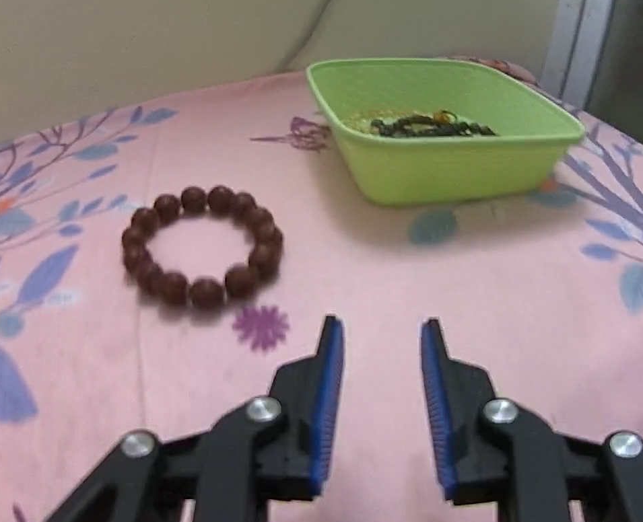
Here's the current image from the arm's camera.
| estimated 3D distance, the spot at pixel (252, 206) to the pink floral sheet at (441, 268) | 110 millimetres |
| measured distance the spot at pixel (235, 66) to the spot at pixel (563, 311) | 382 millimetres |
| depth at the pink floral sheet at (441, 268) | 210 millimetres |
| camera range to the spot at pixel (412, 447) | 141 millimetres |
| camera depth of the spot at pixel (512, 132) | 302 millimetres |
